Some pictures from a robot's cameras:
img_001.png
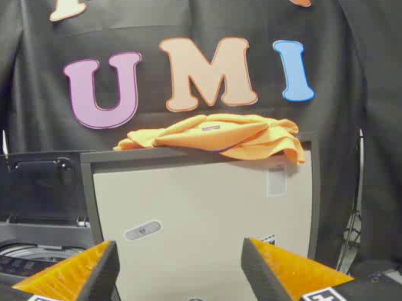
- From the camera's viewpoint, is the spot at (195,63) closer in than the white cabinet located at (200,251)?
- No
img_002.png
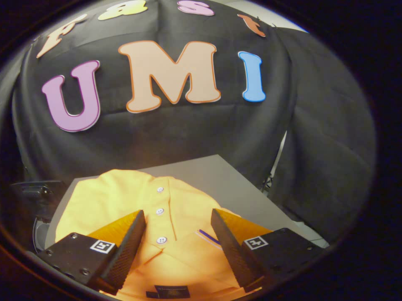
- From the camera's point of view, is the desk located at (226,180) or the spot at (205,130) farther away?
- The spot at (205,130)
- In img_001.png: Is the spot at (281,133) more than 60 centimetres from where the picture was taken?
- No
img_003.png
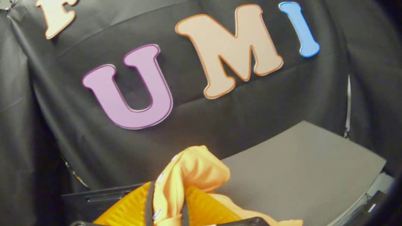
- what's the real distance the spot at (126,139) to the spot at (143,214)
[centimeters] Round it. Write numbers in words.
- Fifty-six centimetres
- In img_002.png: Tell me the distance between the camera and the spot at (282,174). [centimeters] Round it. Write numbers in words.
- Ninety-four centimetres
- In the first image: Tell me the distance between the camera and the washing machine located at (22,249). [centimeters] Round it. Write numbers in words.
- Fifty-one centimetres
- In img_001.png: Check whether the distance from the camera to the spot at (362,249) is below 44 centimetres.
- No
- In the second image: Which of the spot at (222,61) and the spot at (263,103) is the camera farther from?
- The spot at (263,103)
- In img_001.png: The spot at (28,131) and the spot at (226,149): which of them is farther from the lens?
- The spot at (28,131)
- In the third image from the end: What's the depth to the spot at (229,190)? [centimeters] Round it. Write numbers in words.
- Thirty-seven centimetres
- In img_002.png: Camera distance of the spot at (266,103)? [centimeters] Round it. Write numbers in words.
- Sixty centimetres
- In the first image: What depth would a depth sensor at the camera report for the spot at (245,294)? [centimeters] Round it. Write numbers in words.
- Forty centimetres
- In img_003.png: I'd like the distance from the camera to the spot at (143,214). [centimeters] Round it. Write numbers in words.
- Eight centimetres
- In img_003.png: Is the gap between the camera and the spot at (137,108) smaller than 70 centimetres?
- Yes
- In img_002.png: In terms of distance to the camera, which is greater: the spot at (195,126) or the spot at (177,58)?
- The spot at (195,126)
